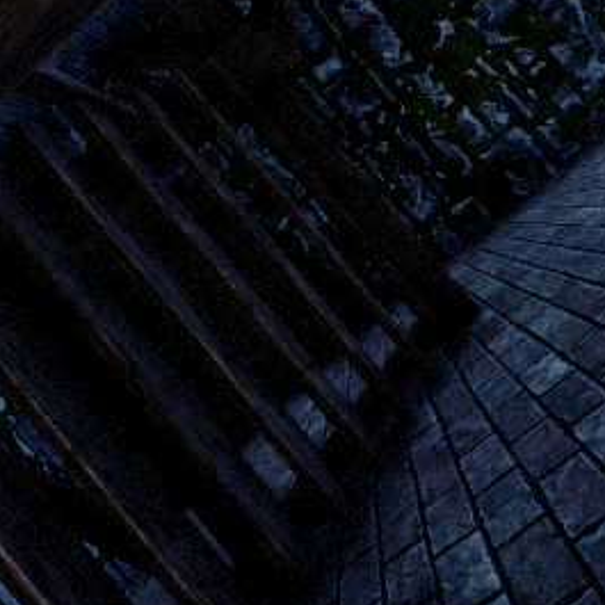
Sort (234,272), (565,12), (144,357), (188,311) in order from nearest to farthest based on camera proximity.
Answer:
(144,357), (188,311), (234,272), (565,12)

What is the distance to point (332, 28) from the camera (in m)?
7.41

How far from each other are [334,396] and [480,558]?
4.63 feet

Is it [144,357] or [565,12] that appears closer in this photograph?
[144,357]

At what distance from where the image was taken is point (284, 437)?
2985 millimetres

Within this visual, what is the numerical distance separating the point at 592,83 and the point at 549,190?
1.44 metres

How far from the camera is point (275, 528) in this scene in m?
2.75

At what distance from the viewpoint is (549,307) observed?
3660 mm

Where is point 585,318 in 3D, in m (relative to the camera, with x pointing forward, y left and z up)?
(3.15, -1.17, -0.06)

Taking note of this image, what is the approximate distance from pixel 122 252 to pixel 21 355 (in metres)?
0.66

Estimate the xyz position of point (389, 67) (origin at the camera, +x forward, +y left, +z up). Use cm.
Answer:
(741, -86, 241)

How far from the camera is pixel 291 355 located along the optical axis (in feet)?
10.7

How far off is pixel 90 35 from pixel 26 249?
514 centimetres

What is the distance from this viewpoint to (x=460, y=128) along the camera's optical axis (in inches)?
293

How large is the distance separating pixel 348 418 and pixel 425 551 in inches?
40.1

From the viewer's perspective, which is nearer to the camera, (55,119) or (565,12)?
(565,12)

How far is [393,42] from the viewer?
7383 mm

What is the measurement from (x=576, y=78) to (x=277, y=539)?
20.4 ft

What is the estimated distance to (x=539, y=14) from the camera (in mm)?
7261

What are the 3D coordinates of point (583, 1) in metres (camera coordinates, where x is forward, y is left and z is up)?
(7.22, -2.72, 2.96)

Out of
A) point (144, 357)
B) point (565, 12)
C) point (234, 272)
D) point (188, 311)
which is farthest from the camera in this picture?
point (565, 12)

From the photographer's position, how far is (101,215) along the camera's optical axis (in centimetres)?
296
